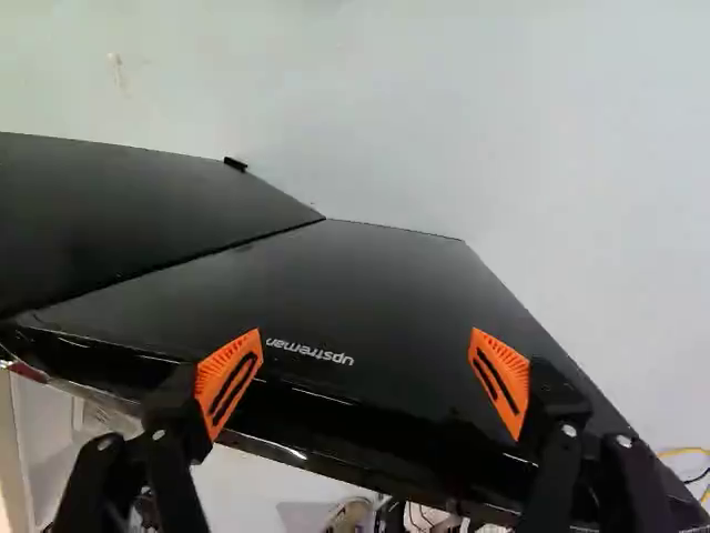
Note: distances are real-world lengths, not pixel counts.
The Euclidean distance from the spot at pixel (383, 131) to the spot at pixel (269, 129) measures 38cm.
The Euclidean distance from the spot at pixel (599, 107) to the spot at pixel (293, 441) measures 103cm.
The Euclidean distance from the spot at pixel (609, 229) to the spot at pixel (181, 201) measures 111cm.
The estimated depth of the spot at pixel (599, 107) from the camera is 70cm.
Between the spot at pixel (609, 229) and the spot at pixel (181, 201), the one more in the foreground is the spot at pixel (181, 201).
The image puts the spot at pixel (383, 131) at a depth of 82cm.
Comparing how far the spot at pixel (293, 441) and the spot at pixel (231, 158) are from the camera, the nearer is the spot at pixel (293, 441).
